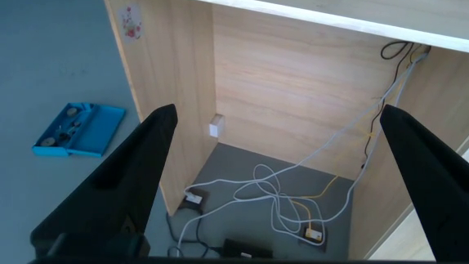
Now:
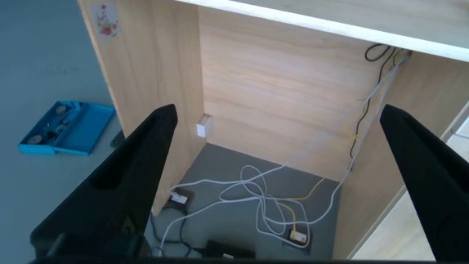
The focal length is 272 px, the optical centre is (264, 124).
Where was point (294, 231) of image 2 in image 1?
[309, 229]
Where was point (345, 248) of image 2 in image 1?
[362, 246]
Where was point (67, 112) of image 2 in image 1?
[78, 114]
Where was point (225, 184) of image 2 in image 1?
[239, 183]
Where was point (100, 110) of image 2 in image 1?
[110, 112]
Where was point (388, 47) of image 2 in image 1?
[405, 45]
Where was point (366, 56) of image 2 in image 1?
[382, 54]
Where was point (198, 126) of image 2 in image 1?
[210, 126]
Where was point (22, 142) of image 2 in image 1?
[36, 145]
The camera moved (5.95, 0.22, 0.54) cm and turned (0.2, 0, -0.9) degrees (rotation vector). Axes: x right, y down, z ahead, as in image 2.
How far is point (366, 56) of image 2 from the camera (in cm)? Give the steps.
Match in image 1: (382, 54)
Lens distortion: small
Corrected for the turn = (382, 54) rotated by (-0.2, 0, 0.9) degrees = (383, 57)
Disparity in x = 383 − 366 = 17 px
Pixels from centre = 383 − 264 = 119 px
Depth = (focal length × move right − pixels from centre × move ahead) / disparity = (272 × 5.95 − 119 × 0.54) / 17 = (1618.4 − 64.26) / 17 = 1554.14 / 17 = 91.4 cm
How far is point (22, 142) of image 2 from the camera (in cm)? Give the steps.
Match in image 1: (36, 145)
Lens distortion: small
Corrected for the turn = (36, 145) rotated by (-0.2, 0, 0.9) degrees = (36, 142)
Disparity in x = 36 − 22 = 14 px
Pixels from centre = 36 − 264 = -228 px
Depth = (focal length × move right − pixels from centre × move ahead) / disparity = (272 × 5.95 − (-228) × 0.54) / 14 = (1618.4 − (-123.12)) / 14 = 1741.52 / 14 = 124.4 cm
